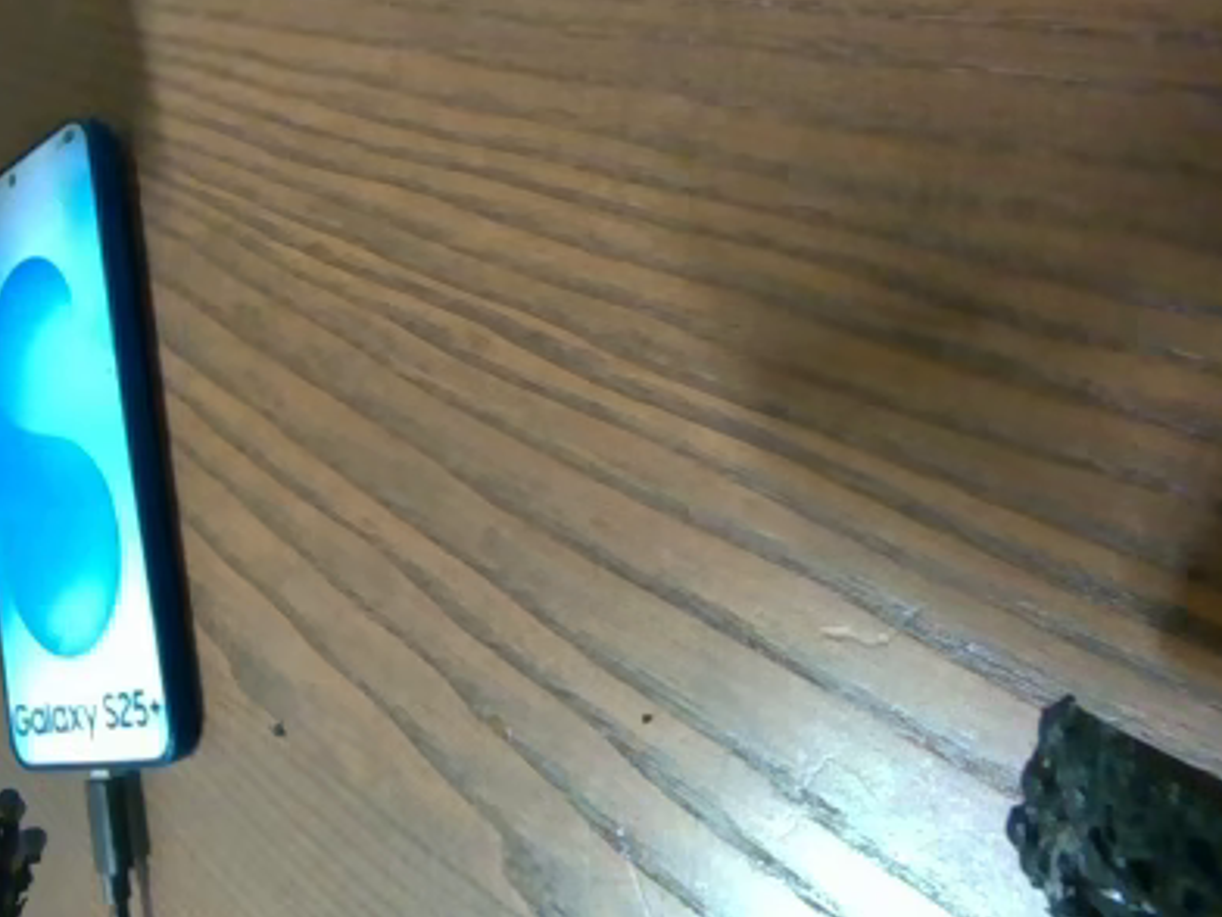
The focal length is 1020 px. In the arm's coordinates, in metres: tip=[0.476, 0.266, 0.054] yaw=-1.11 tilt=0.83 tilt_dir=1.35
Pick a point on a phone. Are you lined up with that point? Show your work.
Phone: at (76, 497)
Where the gripper would land, going straight down: (767, 732)
Offset right in the picture ≈ -0.178 m
Offset up in the picture ≈ 0.035 m
Picture right, in the arm's axes = (cos(yaw), sin(yaw)) = (cos(-1.11), sin(-1.11)) = (0.445, -0.896)
Picture up, in the arm's axes = (-sin(yaw), cos(yaw)) = (0.896, 0.445)
Move = offset right × picture right + offset up × picture up = -0.178 × (0.445, -0.896) + 0.035 × (0.896, 0.445) = (-0.048, 0.175) m
Target = tip + move = (0.476, 0.266) + (-0.048, 0.175) = (0.428, 0.441) m
Length of the move = √((-0.048)² + 0.175²) = 0.181 m
Lined up (within 0.02 m)? 0.181 ≥ 0.02, so no
